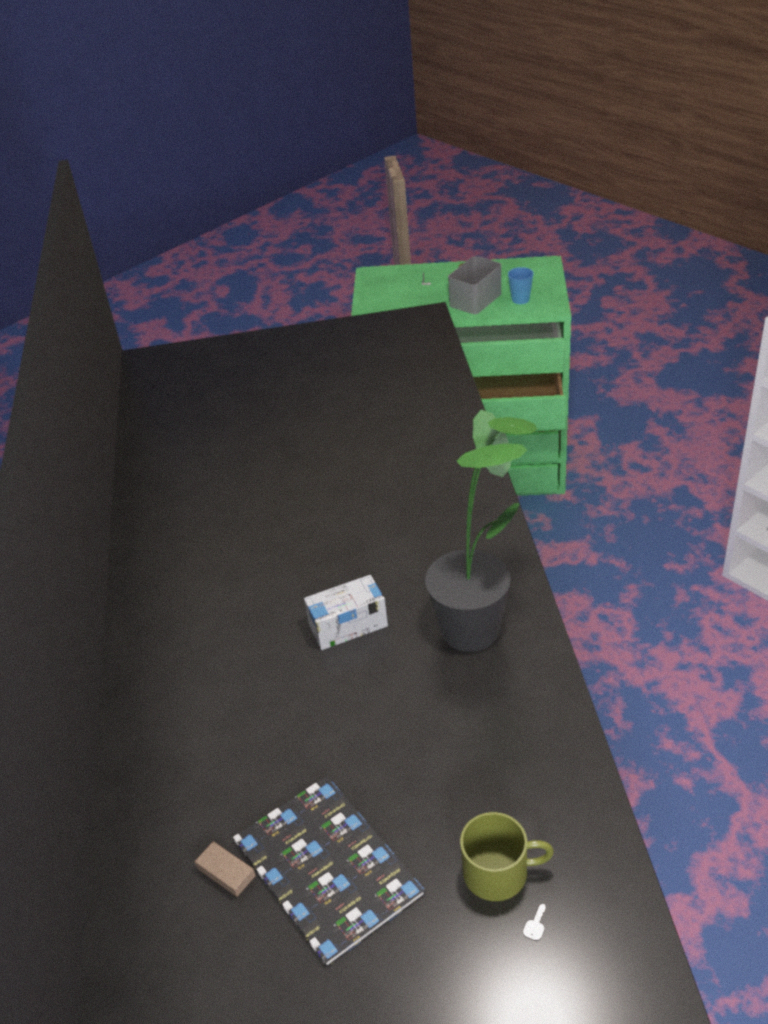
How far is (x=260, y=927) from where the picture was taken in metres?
1.526

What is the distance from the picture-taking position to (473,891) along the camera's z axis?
1.534m

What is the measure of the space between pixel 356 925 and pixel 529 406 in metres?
1.569

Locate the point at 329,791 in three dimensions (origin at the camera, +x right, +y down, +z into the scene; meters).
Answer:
(-0.083, 0.424, 1.670)

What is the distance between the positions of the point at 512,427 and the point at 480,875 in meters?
0.638

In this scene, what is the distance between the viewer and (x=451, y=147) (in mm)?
5016

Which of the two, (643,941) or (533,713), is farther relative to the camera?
(533,713)

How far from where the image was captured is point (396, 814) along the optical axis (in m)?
1.642

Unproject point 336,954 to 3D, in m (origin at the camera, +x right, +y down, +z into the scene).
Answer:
(-0.064, 0.593, 1.477)

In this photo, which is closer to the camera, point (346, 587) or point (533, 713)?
point (533, 713)

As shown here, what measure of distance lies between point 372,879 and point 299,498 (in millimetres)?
862

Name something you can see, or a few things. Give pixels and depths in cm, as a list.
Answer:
- book (328, 869): 157.2 cm
- key (535, 926): 149.0 cm

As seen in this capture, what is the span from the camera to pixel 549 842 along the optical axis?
1.586 m

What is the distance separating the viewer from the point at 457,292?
2.817 meters

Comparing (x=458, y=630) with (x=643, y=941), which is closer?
(x=643, y=941)

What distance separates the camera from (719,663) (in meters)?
2.669

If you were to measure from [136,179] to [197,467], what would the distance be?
2.346 meters

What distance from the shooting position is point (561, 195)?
4.571 metres
